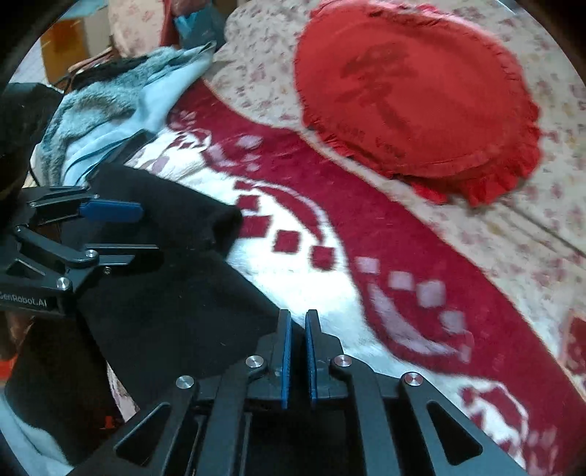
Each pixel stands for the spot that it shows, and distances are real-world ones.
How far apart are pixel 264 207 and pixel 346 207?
7.5 cm

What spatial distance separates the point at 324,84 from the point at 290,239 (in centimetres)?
26.5

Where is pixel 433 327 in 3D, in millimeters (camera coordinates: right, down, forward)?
(100, 49, 136)

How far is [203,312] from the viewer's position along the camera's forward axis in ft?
0.42

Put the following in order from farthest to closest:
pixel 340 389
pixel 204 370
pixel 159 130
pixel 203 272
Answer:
pixel 159 130, pixel 203 272, pixel 204 370, pixel 340 389

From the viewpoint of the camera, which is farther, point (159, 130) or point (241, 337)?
point (159, 130)

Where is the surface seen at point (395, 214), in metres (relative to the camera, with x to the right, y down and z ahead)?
(0.098, -0.045, 0.203)

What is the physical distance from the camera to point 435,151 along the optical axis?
22.0 centimetres

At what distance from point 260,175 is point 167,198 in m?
0.10

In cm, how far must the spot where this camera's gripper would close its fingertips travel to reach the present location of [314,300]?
2.7

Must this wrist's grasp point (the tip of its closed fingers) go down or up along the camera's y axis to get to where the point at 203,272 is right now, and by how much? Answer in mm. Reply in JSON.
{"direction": "up", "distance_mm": 28}

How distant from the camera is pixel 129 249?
104mm

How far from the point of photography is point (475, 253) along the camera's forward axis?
21.5 centimetres

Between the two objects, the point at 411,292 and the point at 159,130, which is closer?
the point at 411,292

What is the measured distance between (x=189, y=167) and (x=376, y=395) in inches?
10.74

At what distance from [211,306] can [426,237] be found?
19.4cm

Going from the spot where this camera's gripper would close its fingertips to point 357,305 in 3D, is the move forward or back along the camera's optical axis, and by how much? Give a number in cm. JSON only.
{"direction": "forward", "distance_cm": 2.0}

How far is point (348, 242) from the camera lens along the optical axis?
7.06 inches

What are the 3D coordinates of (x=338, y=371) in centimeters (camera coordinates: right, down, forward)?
(1.6, 4.0, 7.4)

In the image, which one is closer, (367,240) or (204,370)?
(204,370)

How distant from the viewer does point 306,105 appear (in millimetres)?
318

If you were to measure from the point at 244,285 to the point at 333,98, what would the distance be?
295mm

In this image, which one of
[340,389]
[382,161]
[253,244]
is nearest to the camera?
[340,389]

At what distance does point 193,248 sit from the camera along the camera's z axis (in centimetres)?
15.0

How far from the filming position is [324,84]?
0.26 m

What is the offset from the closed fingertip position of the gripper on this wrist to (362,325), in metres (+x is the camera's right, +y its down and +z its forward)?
(0.044, 0.007, 0.013)

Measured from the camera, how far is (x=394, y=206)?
8.34 inches
